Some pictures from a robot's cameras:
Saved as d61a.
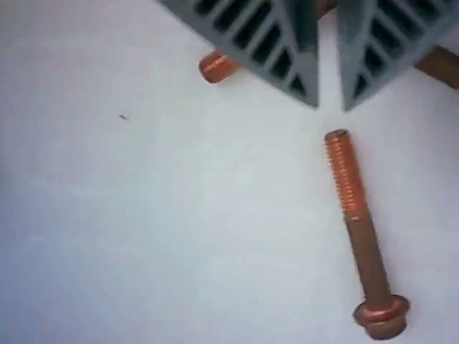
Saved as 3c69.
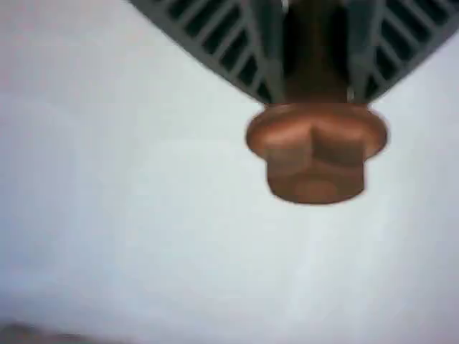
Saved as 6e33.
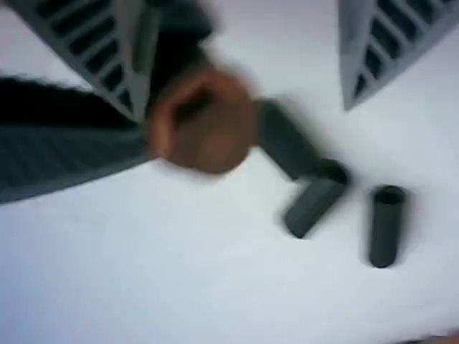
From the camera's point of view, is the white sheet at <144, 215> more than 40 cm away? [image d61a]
nope
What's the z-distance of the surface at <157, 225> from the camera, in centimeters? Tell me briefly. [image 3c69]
About 21.0 cm from the camera.
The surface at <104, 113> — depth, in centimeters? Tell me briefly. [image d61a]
Approximately 24.6 cm.
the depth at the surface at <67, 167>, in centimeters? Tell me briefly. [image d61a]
The depth is 23.9 cm.
